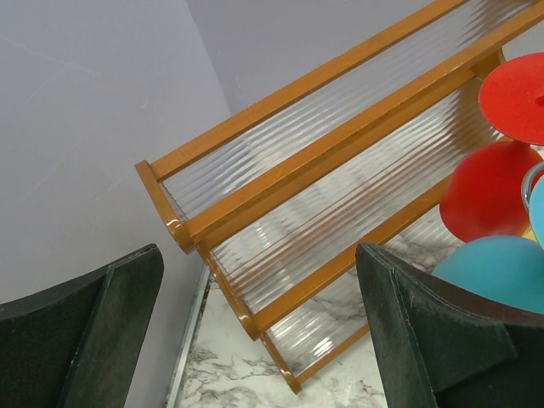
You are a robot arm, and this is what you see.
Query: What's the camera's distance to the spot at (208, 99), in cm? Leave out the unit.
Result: 65.4
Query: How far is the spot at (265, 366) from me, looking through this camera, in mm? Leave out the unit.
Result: 465
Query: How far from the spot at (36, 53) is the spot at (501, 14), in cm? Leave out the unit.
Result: 50.6
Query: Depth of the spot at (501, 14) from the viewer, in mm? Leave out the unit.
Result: 392
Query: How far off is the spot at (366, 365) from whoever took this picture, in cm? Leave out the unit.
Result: 44.2
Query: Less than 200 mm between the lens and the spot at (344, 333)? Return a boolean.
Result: false
